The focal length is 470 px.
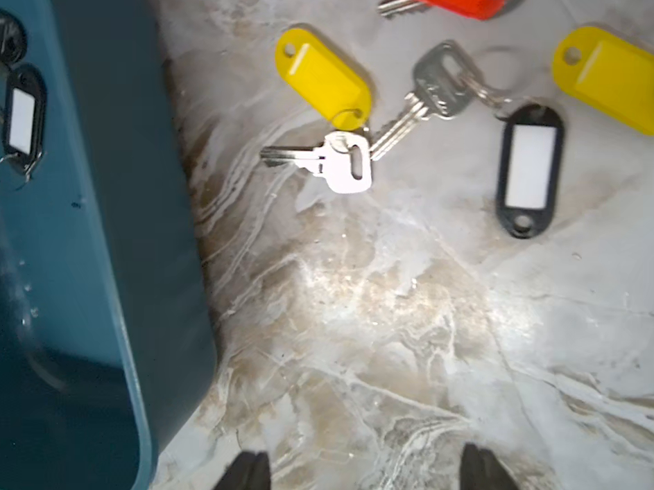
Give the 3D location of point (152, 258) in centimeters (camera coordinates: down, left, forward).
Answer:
(0.4, 7.0, 19.8)

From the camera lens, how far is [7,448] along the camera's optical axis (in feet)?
0.876

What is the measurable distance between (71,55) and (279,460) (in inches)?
8.14

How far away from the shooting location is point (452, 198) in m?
0.187

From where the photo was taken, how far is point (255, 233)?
0.748 feet

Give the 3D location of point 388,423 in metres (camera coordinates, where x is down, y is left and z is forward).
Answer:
(0.080, -0.031, 0.231)

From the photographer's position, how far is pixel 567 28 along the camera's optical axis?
15.3cm

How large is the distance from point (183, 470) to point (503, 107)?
263mm

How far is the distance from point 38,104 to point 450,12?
0.690 ft

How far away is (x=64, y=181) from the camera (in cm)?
26.0

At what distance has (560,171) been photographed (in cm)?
16.7

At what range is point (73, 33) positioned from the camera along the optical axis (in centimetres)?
16.1

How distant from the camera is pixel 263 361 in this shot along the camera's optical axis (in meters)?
0.249

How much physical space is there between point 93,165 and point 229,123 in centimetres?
6.6

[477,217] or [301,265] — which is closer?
[477,217]

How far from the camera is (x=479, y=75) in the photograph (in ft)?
0.553

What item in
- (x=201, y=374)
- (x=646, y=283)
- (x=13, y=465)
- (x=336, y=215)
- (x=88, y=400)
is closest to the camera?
(x=646, y=283)

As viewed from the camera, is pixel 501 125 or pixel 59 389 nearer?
pixel 501 125

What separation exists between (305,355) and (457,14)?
0.526ft

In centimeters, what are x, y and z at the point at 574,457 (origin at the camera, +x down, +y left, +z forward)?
(8.5, -10.8, 20.0)

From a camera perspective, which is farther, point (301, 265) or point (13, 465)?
point (13, 465)

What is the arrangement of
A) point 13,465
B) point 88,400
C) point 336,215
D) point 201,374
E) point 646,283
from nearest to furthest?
point 646,283 → point 336,215 → point 201,374 → point 13,465 → point 88,400

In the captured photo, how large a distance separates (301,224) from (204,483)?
0.557ft
